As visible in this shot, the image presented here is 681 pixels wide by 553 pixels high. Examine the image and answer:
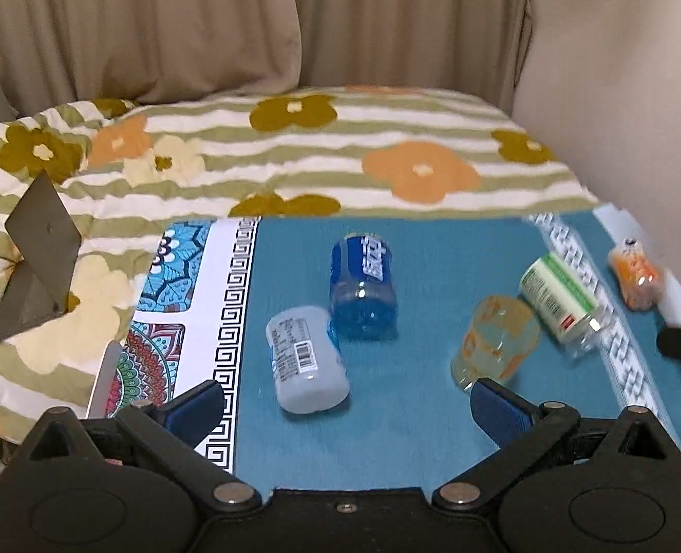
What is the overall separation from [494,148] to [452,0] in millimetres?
683

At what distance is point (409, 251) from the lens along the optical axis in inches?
17.95

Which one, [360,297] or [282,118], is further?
[282,118]

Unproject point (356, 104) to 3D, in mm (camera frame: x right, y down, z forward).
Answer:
(46, -537, 1112)

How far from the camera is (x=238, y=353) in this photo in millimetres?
354

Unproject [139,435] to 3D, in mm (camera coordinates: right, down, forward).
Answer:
(-48, 37, 76)

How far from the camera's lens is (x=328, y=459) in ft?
0.946

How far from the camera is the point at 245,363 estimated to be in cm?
34.7

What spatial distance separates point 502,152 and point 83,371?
3.720 feet

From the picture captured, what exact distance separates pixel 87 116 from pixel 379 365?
1420 mm

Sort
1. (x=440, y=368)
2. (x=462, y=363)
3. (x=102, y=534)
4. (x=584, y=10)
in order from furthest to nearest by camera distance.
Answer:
(x=584, y=10), (x=440, y=368), (x=462, y=363), (x=102, y=534)

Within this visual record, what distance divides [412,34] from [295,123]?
2.208 feet

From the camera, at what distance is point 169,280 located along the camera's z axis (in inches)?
16.32

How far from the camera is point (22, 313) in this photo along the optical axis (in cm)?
57.1

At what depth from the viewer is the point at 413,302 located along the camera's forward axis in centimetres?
40.2

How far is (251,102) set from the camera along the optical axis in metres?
1.128

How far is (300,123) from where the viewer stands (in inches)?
40.68

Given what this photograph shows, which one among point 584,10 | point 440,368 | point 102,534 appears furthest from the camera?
point 584,10

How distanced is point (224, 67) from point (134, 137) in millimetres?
436

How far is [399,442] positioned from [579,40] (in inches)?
51.49

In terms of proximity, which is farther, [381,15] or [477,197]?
[381,15]

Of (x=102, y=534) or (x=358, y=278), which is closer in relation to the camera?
(x=102, y=534)

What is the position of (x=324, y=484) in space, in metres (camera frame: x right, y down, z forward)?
(-0.014, 0.165, 0.274)
